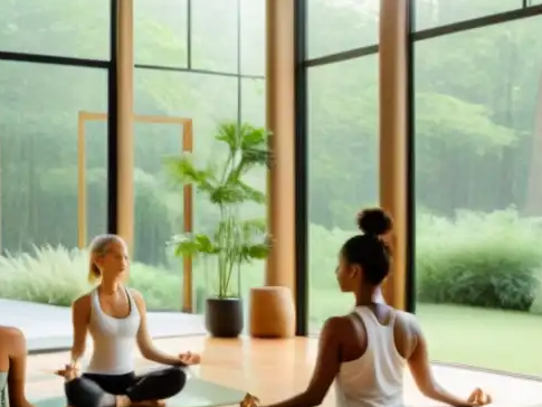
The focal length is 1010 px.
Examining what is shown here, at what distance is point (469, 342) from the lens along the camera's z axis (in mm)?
7041

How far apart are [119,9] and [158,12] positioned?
1.21ft

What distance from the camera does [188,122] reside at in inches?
328

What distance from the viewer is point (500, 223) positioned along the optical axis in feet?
22.7

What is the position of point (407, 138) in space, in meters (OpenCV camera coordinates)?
(0.99, -0.47, 7.42)

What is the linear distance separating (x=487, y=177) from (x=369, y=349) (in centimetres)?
384

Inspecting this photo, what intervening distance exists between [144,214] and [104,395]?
3.39 m

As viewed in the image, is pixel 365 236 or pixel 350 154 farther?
pixel 350 154

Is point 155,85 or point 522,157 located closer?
point 522,157

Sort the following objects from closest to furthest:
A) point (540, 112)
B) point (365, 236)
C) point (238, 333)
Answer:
point (365, 236) < point (540, 112) < point (238, 333)

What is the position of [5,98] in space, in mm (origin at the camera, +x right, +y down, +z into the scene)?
(-1931, -759, 7246)

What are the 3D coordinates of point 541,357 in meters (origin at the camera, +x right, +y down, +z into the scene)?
(1.77, 1.01, 6.72)

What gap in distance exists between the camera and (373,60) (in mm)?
7865

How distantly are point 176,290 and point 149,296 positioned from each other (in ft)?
0.86

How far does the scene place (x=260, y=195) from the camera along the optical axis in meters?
8.14

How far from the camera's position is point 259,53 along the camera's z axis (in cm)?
870

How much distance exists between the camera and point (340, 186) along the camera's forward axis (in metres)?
8.22

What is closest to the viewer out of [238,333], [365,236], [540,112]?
[365,236]

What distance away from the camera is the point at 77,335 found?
4.67 m

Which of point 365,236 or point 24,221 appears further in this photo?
point 24,221

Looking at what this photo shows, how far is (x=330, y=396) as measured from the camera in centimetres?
544

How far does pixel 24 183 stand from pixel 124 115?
3.35ft

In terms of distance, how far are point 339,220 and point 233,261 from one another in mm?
925
